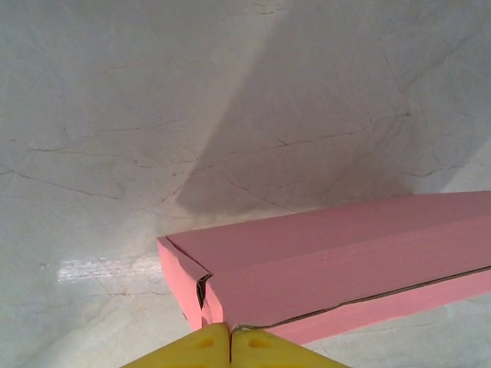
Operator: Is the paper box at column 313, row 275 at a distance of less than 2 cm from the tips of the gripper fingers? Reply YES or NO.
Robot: NO
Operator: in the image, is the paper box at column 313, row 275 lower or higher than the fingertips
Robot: higher
